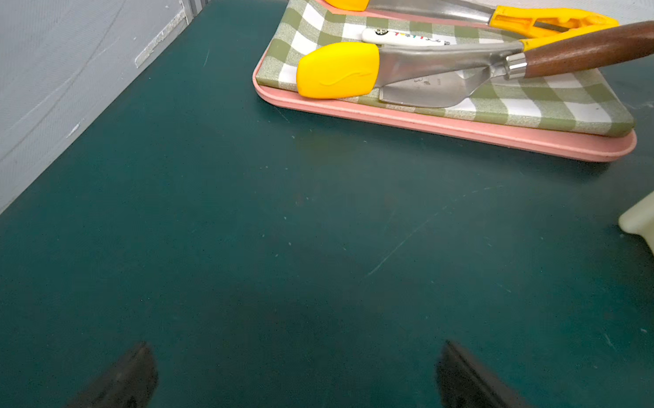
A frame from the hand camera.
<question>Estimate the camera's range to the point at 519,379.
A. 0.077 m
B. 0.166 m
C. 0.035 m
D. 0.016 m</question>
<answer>B. 0.166 m</answer>
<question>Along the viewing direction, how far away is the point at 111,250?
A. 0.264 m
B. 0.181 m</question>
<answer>B. 0.181 m</answer>
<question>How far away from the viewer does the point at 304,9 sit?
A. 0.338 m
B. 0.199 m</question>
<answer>A. 0.338 m</answer>
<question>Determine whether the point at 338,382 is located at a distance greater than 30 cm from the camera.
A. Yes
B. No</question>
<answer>B. No</answer>
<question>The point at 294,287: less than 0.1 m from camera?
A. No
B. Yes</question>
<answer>A. No</answer>
